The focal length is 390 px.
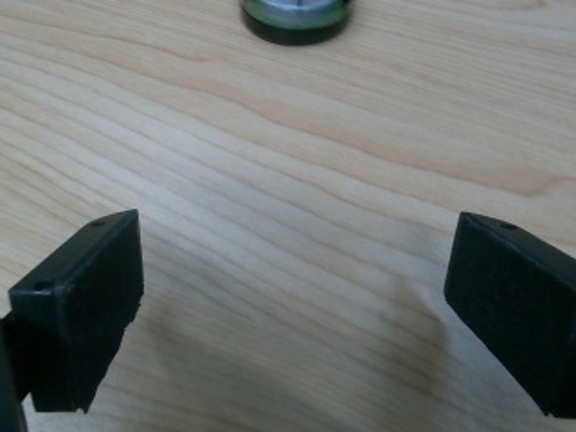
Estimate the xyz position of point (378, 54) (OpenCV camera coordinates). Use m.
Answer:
(0.036, -0.065, 0.160)

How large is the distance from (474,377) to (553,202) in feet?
0.210

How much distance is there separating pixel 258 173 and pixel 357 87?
55 mm

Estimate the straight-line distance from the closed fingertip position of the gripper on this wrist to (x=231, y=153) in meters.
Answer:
0.038

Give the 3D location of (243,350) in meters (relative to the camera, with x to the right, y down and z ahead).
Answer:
(-0.012, 0.035, 0.102)

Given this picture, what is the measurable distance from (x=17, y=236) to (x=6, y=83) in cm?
7.1

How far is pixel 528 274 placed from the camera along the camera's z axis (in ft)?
0.244

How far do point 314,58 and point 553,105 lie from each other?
9.0 cm

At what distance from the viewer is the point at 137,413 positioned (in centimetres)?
9.2

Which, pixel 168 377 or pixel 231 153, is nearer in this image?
pixel 168 377

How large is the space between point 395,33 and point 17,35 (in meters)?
0.161

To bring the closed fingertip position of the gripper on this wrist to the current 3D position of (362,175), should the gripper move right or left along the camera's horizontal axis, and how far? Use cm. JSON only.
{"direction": "right", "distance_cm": 2.5}

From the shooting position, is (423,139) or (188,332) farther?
(423,139)

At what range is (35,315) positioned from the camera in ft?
0.193

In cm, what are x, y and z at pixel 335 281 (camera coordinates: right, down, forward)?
(1.3, 1.9, 11.2)

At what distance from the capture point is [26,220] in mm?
115

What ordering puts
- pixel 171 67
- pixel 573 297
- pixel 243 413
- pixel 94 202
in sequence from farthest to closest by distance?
pixel 171 67
pixel 94 202
pixel 243 413
pixel 573 297

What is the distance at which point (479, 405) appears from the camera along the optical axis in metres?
0.099

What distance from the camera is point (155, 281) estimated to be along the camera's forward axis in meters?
0.109

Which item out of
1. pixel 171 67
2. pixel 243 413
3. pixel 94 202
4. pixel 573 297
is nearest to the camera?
pixel 573 297

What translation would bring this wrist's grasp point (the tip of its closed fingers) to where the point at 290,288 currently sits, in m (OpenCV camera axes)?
(0.001, 0.014, -0.002)

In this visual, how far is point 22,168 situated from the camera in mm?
124

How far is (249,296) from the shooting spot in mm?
109

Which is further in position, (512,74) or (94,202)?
(512,74)

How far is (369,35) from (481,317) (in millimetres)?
126

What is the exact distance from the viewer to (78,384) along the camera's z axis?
63mm

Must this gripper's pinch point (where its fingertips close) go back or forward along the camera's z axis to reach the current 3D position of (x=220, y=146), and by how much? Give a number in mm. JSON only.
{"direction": "forward", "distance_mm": 21}
